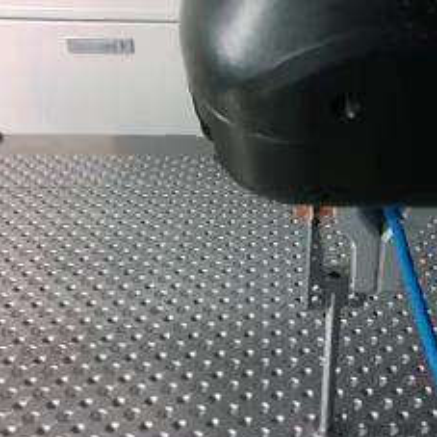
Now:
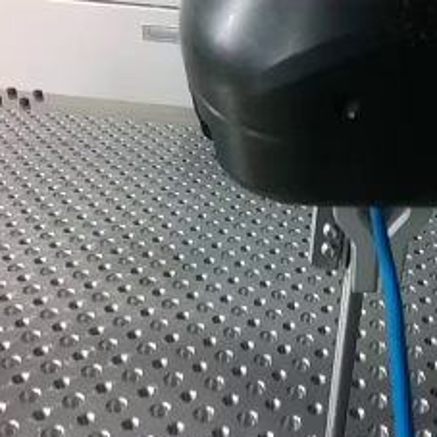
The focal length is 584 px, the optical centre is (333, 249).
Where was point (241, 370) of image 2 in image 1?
[247, 373]
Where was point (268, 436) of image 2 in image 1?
[278, 418]
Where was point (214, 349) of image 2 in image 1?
[223, 359]
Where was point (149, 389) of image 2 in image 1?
[183, 397]
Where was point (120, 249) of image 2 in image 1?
[125, 285]
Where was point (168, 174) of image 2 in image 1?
[143, 208]
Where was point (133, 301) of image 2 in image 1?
[149, 328]
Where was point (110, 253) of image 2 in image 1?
[118, 289]
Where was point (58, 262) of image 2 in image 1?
[79, 304]
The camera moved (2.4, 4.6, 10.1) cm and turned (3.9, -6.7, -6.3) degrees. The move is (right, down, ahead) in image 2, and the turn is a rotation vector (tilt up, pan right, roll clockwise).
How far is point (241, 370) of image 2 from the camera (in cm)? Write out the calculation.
Same point in image 1: (247, 373)
Lens distortion: small
Without the rotation = (247, 373) rotated by (-3.9, 6.7, 6.3) degrees = (300, 407)
Shift in x = 300 - 241 = 59 px
Pixels from centre = 300 - 333 = -33 px
Depth = (focal length · move right - pixels from centre · move ahead) / shift = (584 · 2.4 - (-33) · 10.1) / 59 = (1401.6 - (-333.3)) / 59 = 1734.9 / 59 = 29.4 cm
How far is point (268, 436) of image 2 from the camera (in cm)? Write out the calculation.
Same point in image 1: (278, 418)
Lens distortion: small
Without the rotation = (278, 418) rotated by (-3.9, 6.7, 6.3) degrees = (325, 457)
Shift in x = 325 - 268 = 57 px
Pixels from centre = 325 - 333 = -8 px
Depth = (focal length · move right - pixels from centre · move ahead) / shift = (584 · 2.4 - (-8) · 10.1) / 57 = (1401.6 - (-80.8)) / 57 = 1482.4 / 57 = 26.0 cm
